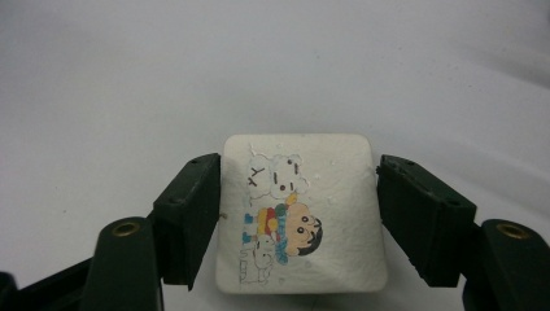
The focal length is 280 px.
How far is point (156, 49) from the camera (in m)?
0.170
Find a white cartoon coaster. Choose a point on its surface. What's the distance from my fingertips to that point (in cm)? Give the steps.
Where the fingertips would meet: pixel (296, 171), depth ≈ 11.2 cm
White cartoon coaster: pixel (300, 244), depth ≈ 8.2 cm
Forward = object depth - fingertip depth = 8.2 - 11.2 = -3.0 cm
Right of the fingertips ≈ -0.1 cm
Down from the fingertips ≈ 1.9 cm
Total distance = √(forward² + right² + down²) = √((-3.0)² + (-0.1)² + 1.9²) = 3.6 cm
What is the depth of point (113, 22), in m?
0.183
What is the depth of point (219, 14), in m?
0.179
